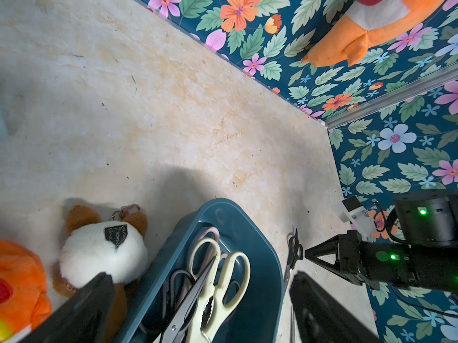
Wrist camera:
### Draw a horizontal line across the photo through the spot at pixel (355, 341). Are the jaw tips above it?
Yes.

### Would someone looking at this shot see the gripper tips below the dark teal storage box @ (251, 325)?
No.

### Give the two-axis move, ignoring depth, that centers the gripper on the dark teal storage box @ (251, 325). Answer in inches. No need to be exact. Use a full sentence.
In the wrist camera view, aligning the jaws with the dark teal storage box takes a move of 2 in right and 7 in down.

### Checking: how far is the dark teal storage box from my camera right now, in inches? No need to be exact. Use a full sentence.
The z-distance from the camera to the dark teal storage box is 9 in.

